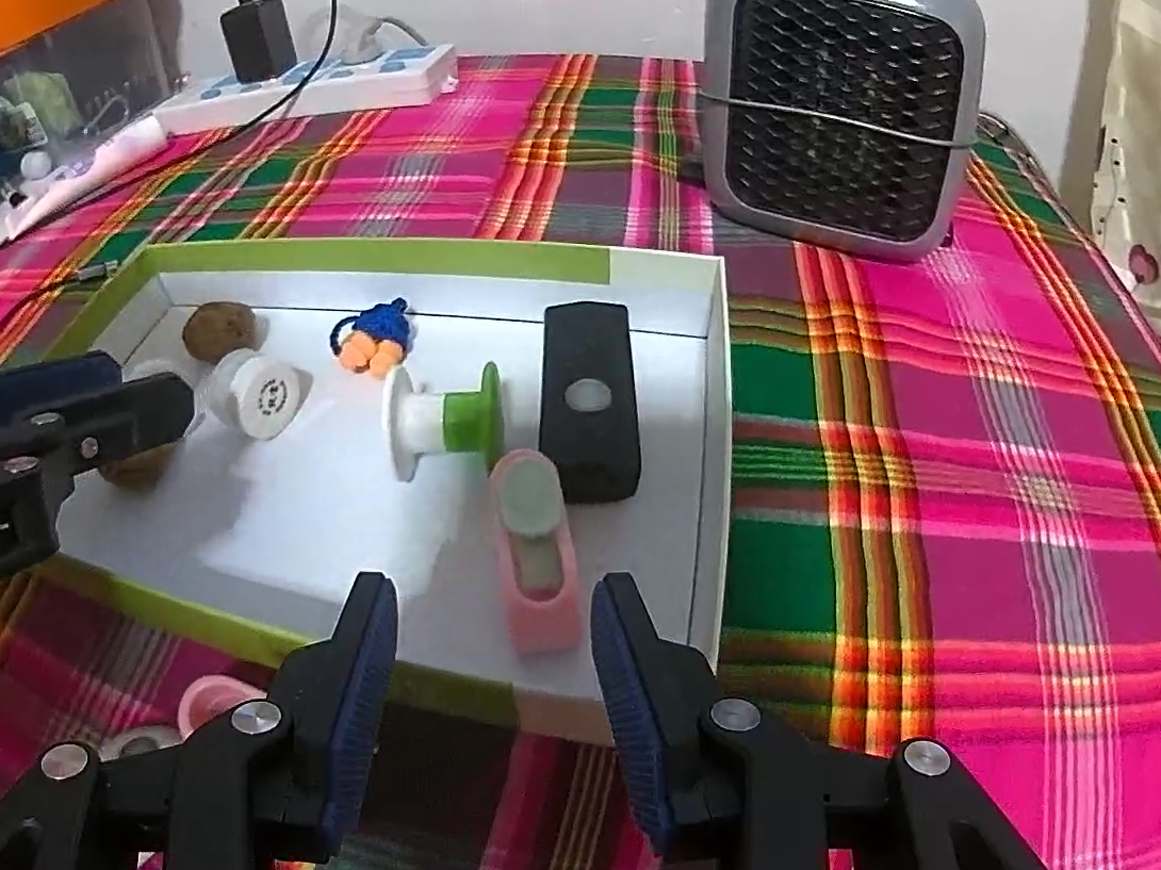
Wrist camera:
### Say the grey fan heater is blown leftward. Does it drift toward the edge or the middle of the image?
the middle

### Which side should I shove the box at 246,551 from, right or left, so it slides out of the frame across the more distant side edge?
left

